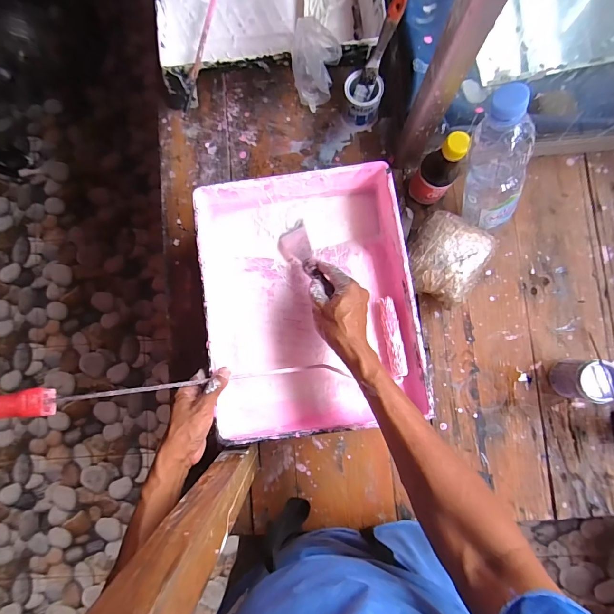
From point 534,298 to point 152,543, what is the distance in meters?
0.578

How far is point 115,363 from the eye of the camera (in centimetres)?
129.2

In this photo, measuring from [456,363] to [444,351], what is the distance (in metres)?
0.025

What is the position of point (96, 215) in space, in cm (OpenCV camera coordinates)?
(-79.4, -34.4, 132.9)

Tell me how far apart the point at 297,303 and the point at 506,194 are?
0.302 metres

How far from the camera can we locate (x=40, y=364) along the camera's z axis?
4.257 ft

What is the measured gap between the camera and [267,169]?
0.595 meters

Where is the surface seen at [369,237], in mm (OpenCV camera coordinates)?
(94, -106, 553)

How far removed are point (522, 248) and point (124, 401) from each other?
1273 mm

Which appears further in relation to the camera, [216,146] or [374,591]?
[216,146]

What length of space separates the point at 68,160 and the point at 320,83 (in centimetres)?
131.8

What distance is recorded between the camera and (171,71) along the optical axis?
1.776ft

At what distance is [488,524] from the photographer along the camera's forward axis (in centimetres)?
29.9

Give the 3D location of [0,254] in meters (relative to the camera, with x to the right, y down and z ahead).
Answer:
(-1.190, -0.204, 1.354)

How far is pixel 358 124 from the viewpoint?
23.14 inches

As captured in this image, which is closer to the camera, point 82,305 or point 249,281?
point 249,281

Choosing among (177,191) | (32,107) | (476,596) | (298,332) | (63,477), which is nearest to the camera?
(476,596)

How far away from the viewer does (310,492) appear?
0.533m

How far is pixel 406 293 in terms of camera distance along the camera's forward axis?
0.487 metres

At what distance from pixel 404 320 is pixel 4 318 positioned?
153.0cm

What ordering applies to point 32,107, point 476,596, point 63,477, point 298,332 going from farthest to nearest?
point 32,107, point 63,477, point 298,332, point 476,596

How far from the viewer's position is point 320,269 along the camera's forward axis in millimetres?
485
